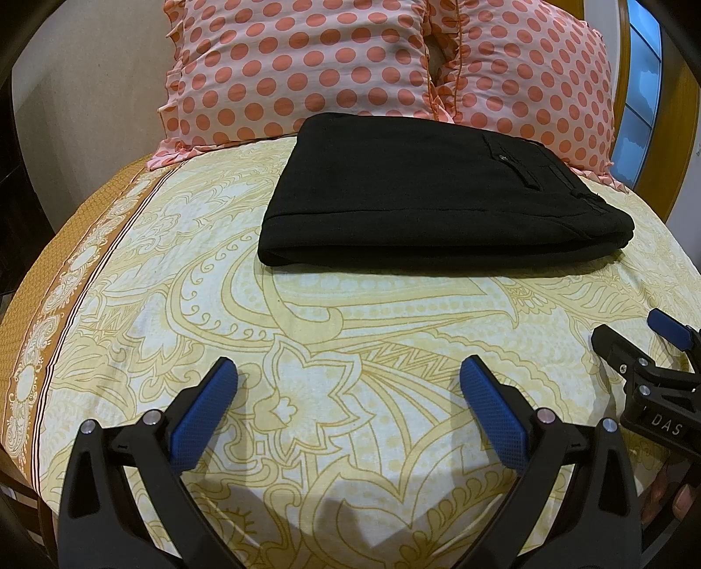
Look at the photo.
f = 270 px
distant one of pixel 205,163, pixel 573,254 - pixel 205,163
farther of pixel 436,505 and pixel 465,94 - pixel 465,94
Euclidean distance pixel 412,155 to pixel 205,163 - 10.5 inches
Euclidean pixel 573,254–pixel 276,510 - 9.1 inches
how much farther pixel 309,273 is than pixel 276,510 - 3.2 inches
